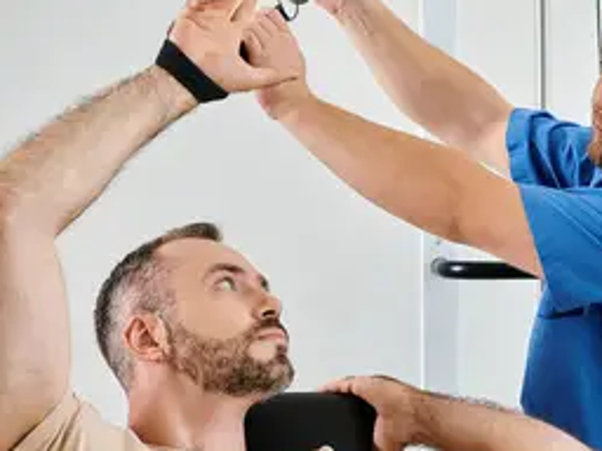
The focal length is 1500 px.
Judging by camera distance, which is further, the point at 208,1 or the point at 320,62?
the point at 320,62

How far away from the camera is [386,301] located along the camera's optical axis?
2.89m

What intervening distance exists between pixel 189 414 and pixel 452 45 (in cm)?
73

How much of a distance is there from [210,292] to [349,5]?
546 mm

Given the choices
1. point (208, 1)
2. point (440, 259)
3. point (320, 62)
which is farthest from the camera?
point (320, 62)

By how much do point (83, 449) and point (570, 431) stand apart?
626mm

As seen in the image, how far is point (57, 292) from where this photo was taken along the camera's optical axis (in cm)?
138

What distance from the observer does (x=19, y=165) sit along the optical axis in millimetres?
1363

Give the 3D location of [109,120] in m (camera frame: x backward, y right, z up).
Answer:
(-1.42, -0.18, 0.10)

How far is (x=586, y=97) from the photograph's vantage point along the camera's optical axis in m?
2.92

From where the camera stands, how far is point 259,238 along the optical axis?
290cm

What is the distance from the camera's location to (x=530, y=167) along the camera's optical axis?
2.03 metres

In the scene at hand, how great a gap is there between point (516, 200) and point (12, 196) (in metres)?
0.61

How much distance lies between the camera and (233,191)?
289 cm

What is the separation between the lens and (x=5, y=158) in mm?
1378

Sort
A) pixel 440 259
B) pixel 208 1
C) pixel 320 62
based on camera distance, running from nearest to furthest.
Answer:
pixel 208 1 < pixel 440 259 < pixel 320 62

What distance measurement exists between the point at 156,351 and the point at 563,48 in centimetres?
146

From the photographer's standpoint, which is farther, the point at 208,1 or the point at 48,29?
the point at 48,29

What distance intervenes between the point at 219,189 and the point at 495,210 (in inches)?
49.2

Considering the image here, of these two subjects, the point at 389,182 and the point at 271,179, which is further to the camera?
the point at 271,179

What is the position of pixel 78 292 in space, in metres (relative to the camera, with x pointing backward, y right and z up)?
(-2.93, -0.42, -0.13)

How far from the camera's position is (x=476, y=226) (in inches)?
67.9

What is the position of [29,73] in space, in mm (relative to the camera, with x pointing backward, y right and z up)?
(-2925, -521, 292)
